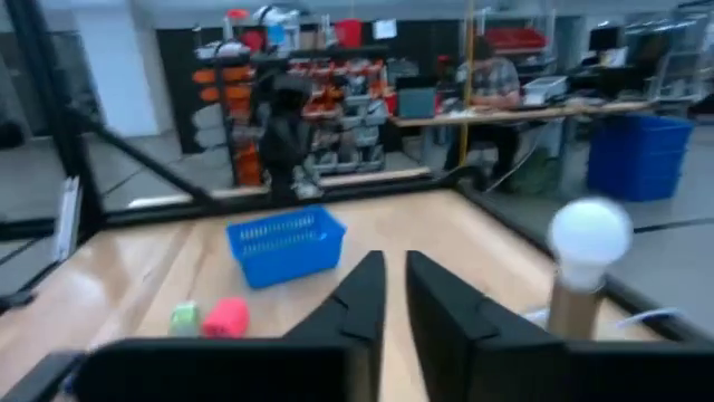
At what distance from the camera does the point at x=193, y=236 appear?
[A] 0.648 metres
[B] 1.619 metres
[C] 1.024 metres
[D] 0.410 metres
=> A
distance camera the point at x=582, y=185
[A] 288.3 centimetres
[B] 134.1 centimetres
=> A
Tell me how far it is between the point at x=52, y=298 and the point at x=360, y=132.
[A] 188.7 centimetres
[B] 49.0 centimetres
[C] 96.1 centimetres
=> A
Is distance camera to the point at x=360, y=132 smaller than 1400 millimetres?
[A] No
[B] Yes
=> A
